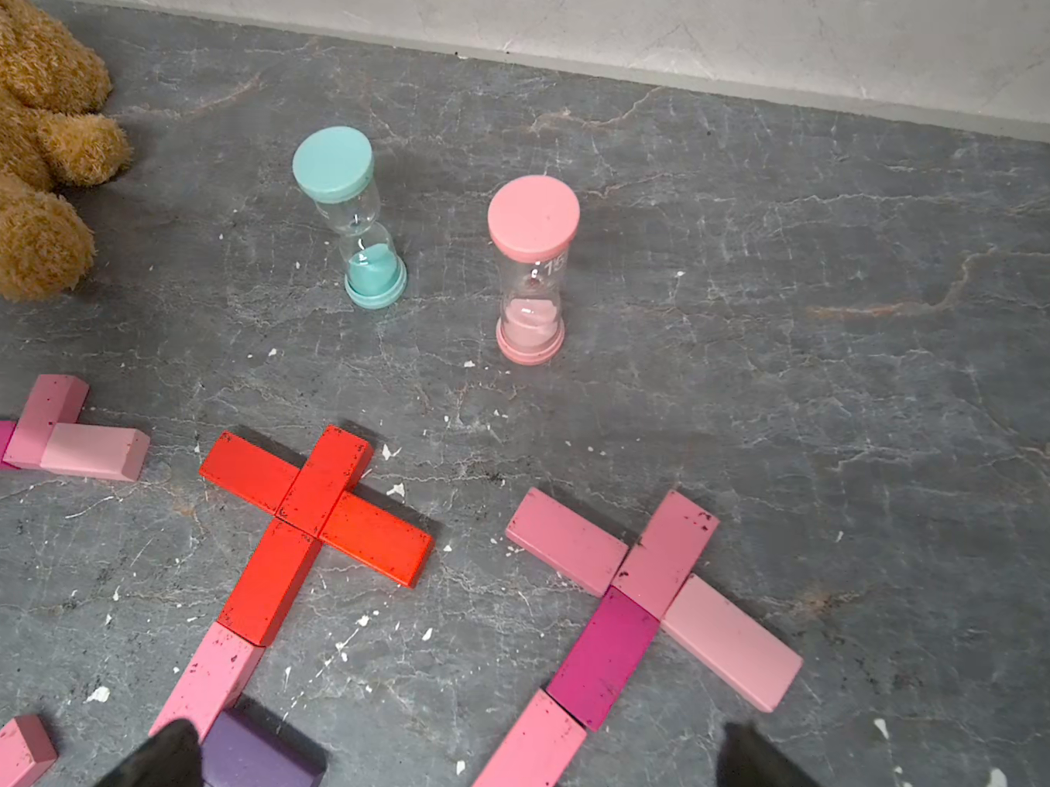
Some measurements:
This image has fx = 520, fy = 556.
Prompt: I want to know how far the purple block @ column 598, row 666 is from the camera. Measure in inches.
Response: 10.1

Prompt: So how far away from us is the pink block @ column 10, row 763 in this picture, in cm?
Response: 27.1

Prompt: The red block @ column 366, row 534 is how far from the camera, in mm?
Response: 293

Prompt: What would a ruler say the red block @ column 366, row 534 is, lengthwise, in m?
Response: 0.060

